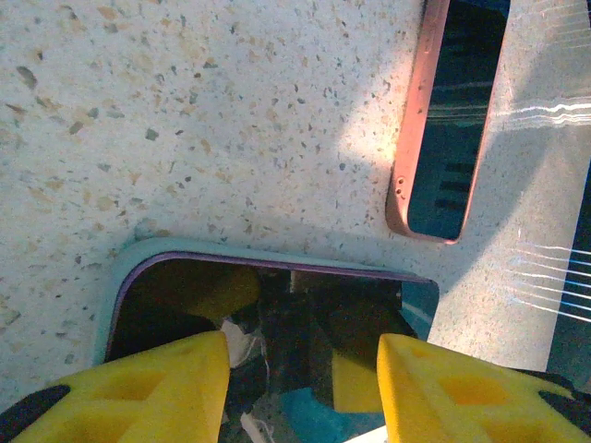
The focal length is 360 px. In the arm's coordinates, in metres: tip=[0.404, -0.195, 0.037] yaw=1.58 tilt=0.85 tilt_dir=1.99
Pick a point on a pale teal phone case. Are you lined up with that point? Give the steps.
Pale teal phone case: pixel (229, 251)
Spot straight below the gripper: (258, 331)
Error right in the picture ~ -0.006 m
Error up in the picture ~ 0.023 m
Picture right, in the arm's axes = (cos(yaw), sin(yaw)) = (cos(1.58), sin(1.58)) = (-0.009, 1.000)
Picture up, in the arm's axes = (-sin(yaw), cos(yaw)) = (-1.000, -0.009)
Move = error right * picture right + error up * picture up = -0.006 * (-0.009, 1.000) + 0.023 * (-1.000, -0.009) = (-0.023, -0.006) m
Target = tip + move = (0.404, -0.195) + (-0.023, -0.006) = (0.381, -0.201) m
Length of the move = sqrt((-0.023)**2 + (-0.006)**2) = 0.024 m
Lined up (within 0.02 m)? 0.024 >= 0.02, so no
